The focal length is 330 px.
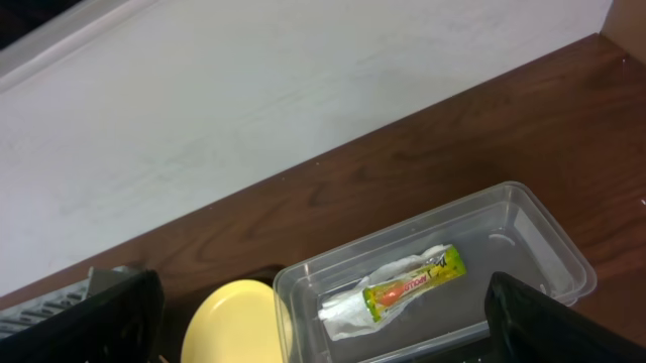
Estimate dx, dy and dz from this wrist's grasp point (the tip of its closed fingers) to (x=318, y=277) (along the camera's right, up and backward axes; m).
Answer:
(-0.002, -0.103, -0.368)

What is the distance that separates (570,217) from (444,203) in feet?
0.513

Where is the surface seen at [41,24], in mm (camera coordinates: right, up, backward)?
(-356, 199, -416)

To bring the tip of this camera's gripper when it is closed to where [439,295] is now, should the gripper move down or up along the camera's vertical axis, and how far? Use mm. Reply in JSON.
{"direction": "down", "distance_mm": 116}

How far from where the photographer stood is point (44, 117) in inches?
18.24

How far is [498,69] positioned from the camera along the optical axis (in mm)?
568

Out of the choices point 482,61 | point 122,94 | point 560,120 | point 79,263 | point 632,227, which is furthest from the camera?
point 79,263

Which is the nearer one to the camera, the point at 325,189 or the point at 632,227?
the point at 632,227

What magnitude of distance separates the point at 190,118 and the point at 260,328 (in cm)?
34.3

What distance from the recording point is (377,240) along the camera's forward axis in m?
0.431

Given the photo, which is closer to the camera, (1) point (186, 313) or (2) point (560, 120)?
(2) point (560, 120)

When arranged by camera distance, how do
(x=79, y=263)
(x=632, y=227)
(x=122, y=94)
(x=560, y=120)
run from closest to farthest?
(x=632, y=227) < (x=122, y=94) < (x=560, y=120) < (x=79, y=263)

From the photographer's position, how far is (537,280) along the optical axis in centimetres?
39.2

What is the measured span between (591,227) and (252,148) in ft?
1.676

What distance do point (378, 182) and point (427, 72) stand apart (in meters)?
0.200

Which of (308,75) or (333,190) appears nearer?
(308,75)

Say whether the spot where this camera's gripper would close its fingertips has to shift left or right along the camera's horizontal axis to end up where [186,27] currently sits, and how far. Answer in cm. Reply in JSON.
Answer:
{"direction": "left", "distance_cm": 16.9}

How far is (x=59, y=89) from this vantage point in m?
0.438

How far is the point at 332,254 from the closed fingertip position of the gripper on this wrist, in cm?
34.1

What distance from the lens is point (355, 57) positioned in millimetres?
493

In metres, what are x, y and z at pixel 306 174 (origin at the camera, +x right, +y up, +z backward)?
(-0.026, 0.010, -0.627)

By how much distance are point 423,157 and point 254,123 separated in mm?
289

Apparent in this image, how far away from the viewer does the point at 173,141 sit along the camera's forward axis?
1.772ft

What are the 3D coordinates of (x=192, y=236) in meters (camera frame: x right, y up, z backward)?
(-0.256, -0.113, -0.655)

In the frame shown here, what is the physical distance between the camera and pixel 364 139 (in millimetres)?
619

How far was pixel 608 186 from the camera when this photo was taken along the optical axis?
0.424 metres

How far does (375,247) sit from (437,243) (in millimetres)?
89
